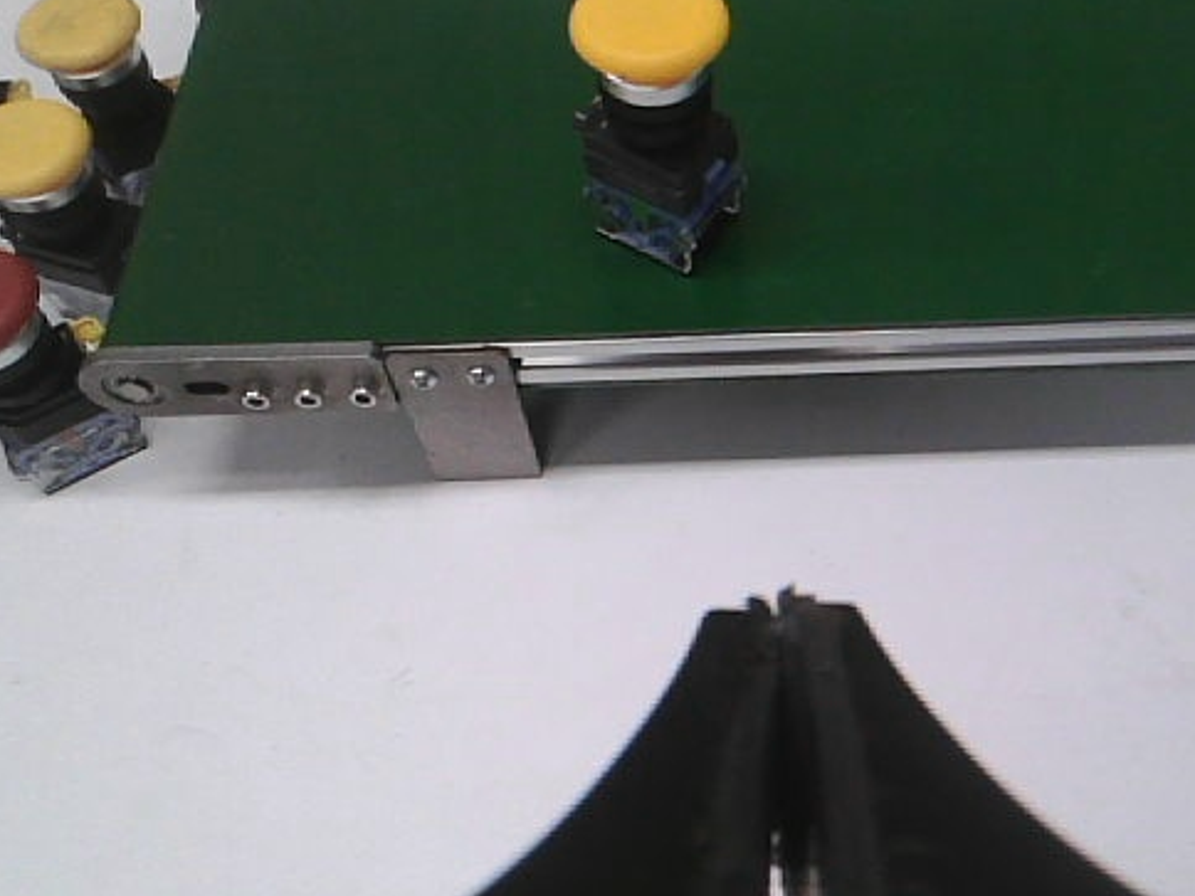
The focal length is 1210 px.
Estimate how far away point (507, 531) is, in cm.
37.5
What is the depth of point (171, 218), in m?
0.35
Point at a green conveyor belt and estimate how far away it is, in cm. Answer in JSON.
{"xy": [1169, 141], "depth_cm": 37.2}
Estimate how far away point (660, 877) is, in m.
0.07
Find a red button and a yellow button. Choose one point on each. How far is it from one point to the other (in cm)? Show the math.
Red button: pixel (11, 285), depth ≈ 33.0 cm
Yellow button: pixel (648, 25), depth ≈ 28.9 cm
Gap across the image ≈ 18.6 cm
Depth gap = 33.0 - 28.9 = 4.1 cm
Straight-line distance = √(gap across the image² + depth gap²) = √(18.6² + 4.1²) = 19.0 cm
